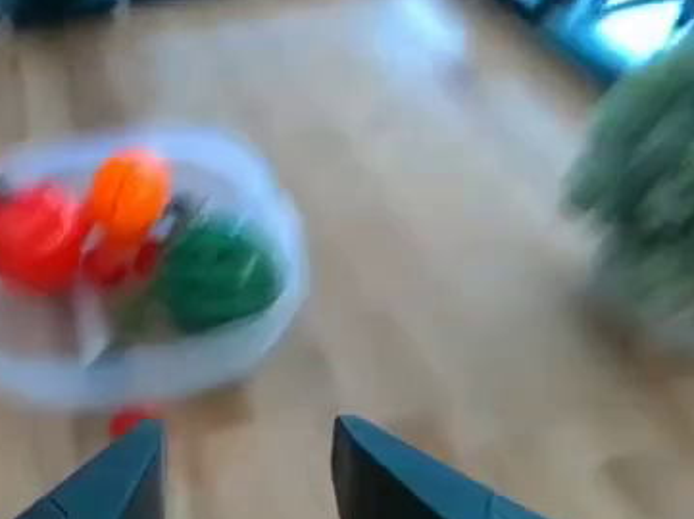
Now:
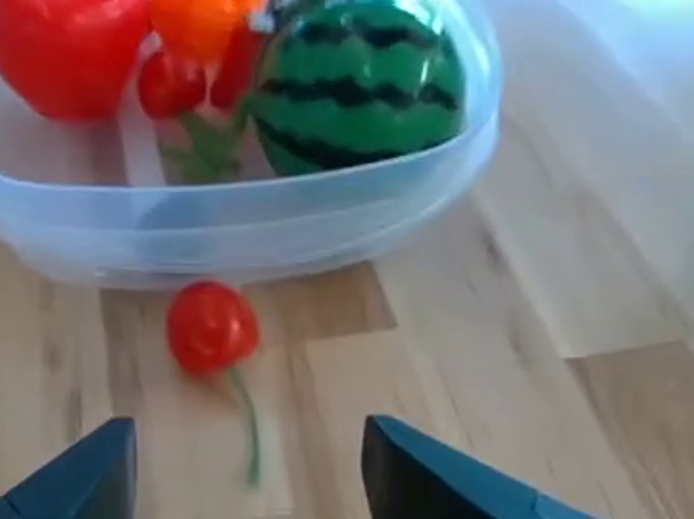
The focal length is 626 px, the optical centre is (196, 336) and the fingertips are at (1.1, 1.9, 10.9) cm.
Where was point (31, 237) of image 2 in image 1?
[19, 384]
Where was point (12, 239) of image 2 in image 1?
[7, 387]
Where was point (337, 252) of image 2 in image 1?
[215, 375]
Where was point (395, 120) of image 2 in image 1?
[236, 298]
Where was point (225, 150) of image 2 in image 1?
[143, 308]
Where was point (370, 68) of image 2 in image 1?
[217, 271]
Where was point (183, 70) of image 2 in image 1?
[111, 258]
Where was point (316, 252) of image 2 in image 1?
[202, 376]
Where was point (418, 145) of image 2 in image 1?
[253, 308]
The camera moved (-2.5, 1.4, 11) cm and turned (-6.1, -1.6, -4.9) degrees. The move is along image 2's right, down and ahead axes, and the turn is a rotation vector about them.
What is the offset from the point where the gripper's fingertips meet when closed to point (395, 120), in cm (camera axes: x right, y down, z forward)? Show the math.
Match in image 1: (236, 298)
Lens distortion: small
Without the rotation = (236, 298) rotated by (6.1, 1.6, 4.9) degrees = (260, 235)
Disparity in x = 260 - 395 = -135 px
Pixels from centre = 260 - 196 = 64 px
Depth = (focal length * move right - pixels from centre * move ahead) / disparity = (626 * (-2.5) - 64 * 11) / (-135) = (-1565 - 704) / (-135) = -2269 / (-135) = 16.8 cm
Right of the camera = (x - centre x) * depth / focal length = (395 - 196) * 16.8 / 626 = 5.3 cm
Down from the camera = (y - centre y) * depth / focal length = (120 - 336) * 16.8 / 626 = -5.8 cm
Offset = (right, down, depth) - fingertips = (5.3, -5.8, 16.8) - (1.1, 1.9, 10.9) = (4.2, -7.7, 5.9) cm
Is that point where the fingertips would close? no
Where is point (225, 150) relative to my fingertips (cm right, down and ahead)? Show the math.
Match in image 1: (143, 308)
Lens distortion: small
Without the rotation = (143, 308) rotated by (6.1, 1.6, 4.9) degrees = (166, 237)
Disparity in y = 237 - 150 = 87 px
Pixels from centre = 237 - 336 = -99 px
Depth = (focal length * move down - pixels from centre * move ahead) / disparity = (626 * 1.4 - (-99) * 11) / 87 = (876.4 - (-1089)) / 87 = 1965.4 / 87 = 22.6 cm
Right of the camera = (x - centre x) * depth / focal length = (225 - 196) * 22.6 / 626 = 1.0 cm
Down from the camera = (y - centre y) * depth / focal length = (150 - 336) * 22.6 / 626 = -6.7 cm
Offset = (right, down, depth) - fingertips = (1.0, -6.7, 22.6) - (1.1, 1.9, 10.9) = (-0.1, -8.6, 11.7) cm
Is that point where the fingertips would close? no
